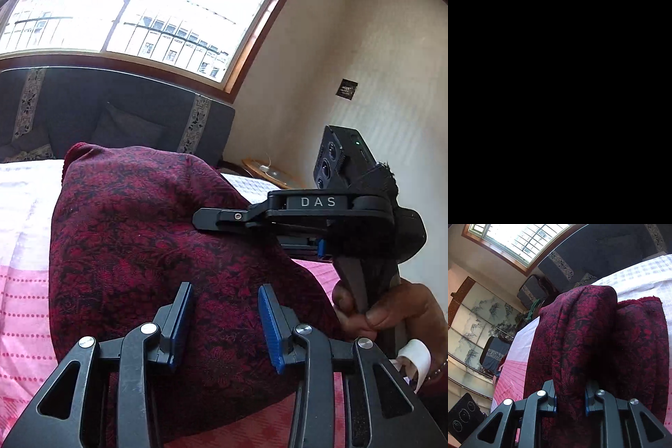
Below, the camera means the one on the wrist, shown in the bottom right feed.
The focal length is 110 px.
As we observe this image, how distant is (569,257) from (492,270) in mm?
1418

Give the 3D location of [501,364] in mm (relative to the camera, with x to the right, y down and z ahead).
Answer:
(-853, 397, 1405)

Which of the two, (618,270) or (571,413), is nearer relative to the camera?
(571,413)

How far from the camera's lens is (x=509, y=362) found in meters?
0.60

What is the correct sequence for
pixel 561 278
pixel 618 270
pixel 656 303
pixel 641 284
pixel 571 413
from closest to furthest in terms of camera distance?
pixel 571 413
pixel 656 303
pixel 641 284
pixel 618 270
pixel 561 278

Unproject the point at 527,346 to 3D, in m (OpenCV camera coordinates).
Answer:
(-0.145, 0.047, 0.475)

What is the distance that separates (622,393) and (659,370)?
0.05m

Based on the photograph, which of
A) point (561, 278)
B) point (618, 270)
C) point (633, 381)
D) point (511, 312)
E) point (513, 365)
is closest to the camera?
point (633, 381)

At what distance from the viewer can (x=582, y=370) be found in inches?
3.24

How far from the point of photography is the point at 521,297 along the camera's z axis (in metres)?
1.68

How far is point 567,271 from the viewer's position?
42.80 inches

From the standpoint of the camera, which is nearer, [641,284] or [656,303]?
[656,303]

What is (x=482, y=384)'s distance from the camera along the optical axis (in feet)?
5.43

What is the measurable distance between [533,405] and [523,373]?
1.106 feet

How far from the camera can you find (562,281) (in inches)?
48.07

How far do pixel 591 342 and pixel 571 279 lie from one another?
1.22 metres

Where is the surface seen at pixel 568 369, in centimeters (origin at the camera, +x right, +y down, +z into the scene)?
(0.6, 2.5, 8.2)

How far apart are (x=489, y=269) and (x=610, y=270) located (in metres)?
1.92

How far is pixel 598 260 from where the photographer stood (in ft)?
2.66

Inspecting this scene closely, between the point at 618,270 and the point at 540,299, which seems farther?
the point at 540,299

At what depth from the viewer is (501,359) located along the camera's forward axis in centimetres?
152.0

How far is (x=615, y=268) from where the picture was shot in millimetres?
740

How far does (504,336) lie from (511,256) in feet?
4.71
